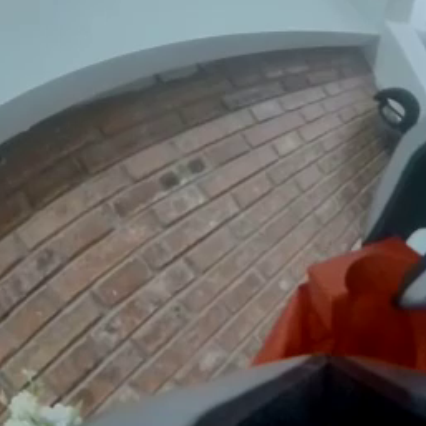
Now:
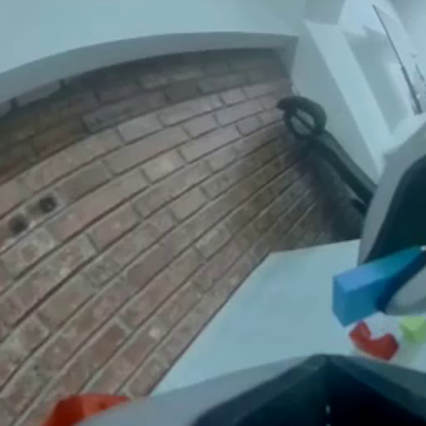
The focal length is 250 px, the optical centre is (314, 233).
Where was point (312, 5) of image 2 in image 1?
[391, 6]
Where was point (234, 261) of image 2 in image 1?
[344, 229]
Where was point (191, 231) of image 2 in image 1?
[312, 200]
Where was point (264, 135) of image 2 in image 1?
[360, 122]
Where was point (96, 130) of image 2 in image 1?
[234, 108]
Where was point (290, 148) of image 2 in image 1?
[381, 135]
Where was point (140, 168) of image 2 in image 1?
[271, 143]
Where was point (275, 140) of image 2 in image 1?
[369, 127]
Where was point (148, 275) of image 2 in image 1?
[280, 234]
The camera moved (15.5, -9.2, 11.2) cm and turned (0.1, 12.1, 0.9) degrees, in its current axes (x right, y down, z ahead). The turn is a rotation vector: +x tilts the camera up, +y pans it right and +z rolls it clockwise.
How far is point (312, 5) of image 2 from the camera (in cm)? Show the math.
Match in image 1: (391, 6)
Lens distortion: too large to triangulate
Depth ~ 87.0 cm
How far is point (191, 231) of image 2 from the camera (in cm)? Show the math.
Match in image 1: (312, 200)
Lens distortion: too large to triangulate
Depth ~ 61.2 cm
